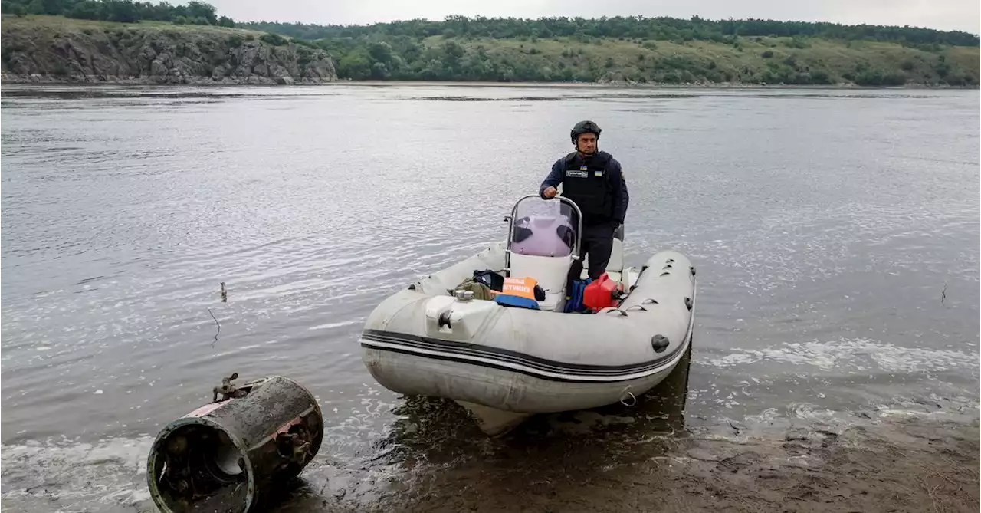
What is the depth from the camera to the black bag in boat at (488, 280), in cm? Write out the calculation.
Edges: (473, 272), (502, 284)
Real span across the view: about 29.9 cm
Span in pixels = sqrt((502 - 473)^2 + (284 - 272)^2) = 31 px
Focal length: about 720 px
Distance = focal length * real span / span in pixels = 720 * 29.9 / 31 = 694.5 cm
